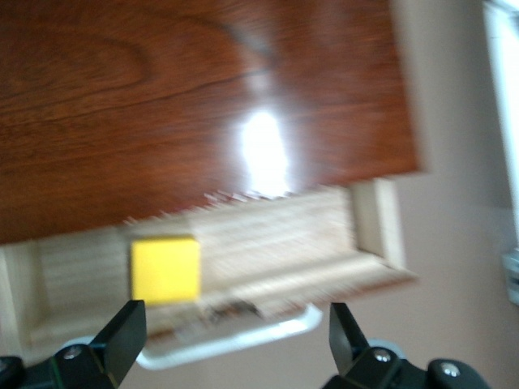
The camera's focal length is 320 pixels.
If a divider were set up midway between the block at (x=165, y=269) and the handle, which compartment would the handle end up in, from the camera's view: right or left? right
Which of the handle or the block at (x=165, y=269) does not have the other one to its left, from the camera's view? the block
